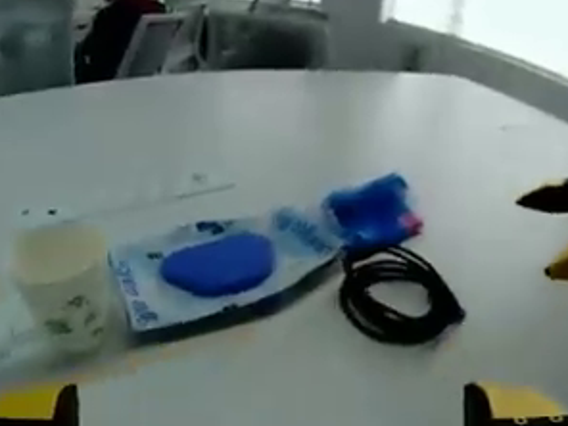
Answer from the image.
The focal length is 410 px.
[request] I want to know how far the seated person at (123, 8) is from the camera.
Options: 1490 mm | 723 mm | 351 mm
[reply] 1490 mm
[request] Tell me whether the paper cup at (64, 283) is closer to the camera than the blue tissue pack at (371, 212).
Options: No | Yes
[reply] Yes
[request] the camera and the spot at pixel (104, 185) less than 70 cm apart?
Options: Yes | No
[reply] Yes
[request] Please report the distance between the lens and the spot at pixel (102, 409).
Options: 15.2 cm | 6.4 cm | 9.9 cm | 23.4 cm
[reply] 23.4 cm
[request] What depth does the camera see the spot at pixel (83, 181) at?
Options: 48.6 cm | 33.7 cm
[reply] 48.6 cm
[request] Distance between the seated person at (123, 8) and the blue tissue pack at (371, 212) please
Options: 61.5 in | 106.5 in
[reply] 61.5 in
